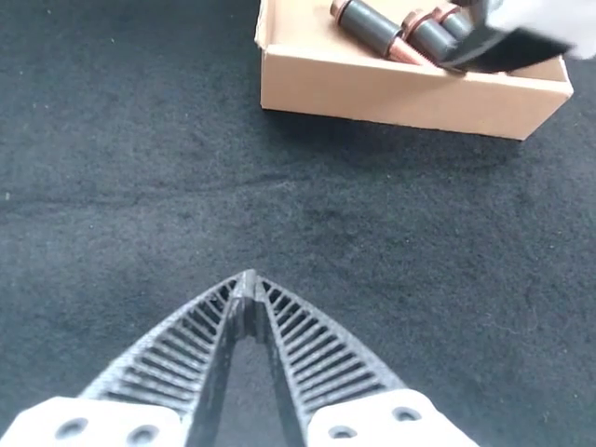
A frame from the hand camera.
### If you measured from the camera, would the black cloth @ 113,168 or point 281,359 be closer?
point 281,359

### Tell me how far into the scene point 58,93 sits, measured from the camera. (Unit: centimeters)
20.5 centimeters

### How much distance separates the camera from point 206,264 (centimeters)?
17.8 centimeters

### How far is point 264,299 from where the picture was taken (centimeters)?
11.5 centimeters

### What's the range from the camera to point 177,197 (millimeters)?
190 millimeters

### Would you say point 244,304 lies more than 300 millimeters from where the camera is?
nope

